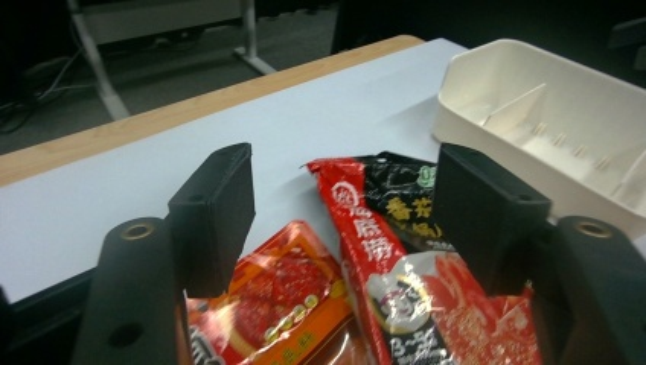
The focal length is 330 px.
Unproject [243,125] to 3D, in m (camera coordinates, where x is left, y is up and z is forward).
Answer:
(0.091, 0.065, 0.383)

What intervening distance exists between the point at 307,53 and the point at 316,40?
0.239m

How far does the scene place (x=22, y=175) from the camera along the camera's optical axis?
12.44 inches

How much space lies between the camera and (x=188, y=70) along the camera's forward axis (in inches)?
71.19

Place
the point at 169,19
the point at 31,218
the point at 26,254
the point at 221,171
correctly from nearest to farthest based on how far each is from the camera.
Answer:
the point at 221,171
the point at 26,254
the point at 31,218
the point at 169,19

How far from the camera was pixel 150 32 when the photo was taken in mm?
1524

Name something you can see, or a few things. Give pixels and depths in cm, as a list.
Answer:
- red packet [358,228]: 24.0 cm

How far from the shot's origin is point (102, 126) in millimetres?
387

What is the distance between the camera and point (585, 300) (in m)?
0.053

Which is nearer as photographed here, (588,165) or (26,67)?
(588,165)

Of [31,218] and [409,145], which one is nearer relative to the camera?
[31,218]

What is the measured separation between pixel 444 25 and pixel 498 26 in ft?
0.742

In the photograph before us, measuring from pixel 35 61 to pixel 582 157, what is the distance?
2.179 metres

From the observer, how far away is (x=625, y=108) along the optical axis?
343 millimetres

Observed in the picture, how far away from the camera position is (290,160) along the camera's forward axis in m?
0.348

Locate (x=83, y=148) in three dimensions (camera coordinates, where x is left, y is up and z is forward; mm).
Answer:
(259, 37, 356)

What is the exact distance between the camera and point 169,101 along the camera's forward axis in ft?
5.173
